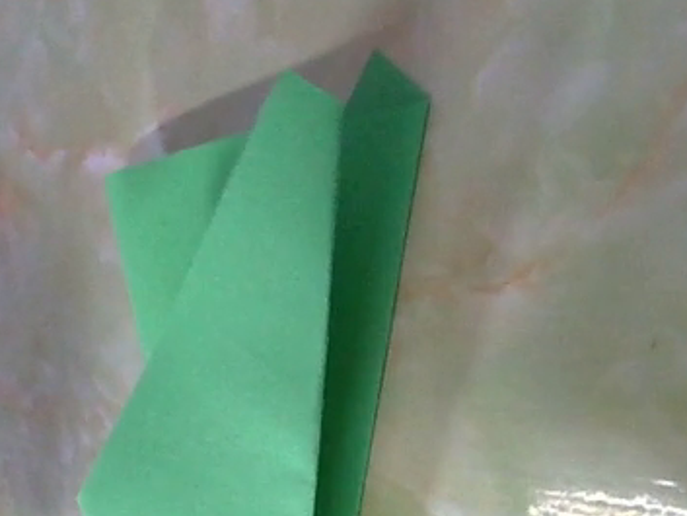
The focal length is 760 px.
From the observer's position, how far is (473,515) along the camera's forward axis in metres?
0.122

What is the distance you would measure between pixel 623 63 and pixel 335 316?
0.063 metres

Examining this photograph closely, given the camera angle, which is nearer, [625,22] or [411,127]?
[625,22]

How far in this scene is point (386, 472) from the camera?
0.134 m

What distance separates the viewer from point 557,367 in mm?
107

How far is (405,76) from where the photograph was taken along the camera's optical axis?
0.114m

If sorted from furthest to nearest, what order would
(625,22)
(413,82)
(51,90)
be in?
(51,90), (413,82), (625,22)

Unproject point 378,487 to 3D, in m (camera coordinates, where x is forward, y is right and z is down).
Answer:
(0.136, 0.006, 0.041)

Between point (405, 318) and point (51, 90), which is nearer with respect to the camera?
point (405, 318)

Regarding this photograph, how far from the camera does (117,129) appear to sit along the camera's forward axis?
0.171 meters

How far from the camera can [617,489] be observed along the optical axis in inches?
4.08

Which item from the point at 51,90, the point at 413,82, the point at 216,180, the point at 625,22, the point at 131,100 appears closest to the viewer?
the point at 625,22

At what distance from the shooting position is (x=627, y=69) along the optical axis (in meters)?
0.092

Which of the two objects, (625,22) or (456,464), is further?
(456,464)

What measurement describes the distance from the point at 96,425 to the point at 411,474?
11.1cm

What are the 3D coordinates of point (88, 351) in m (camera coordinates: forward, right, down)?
(0.201, -0.068, 0.025)

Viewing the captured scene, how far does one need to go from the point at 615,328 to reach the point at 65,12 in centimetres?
14.3

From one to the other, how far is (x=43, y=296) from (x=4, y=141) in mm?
45

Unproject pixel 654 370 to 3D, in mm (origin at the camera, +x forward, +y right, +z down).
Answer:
(97, 40, 15)

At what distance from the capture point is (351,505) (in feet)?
0.455

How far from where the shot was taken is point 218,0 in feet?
0.459

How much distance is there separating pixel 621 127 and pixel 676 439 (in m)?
0.040

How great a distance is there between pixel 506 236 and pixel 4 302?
0.588ft
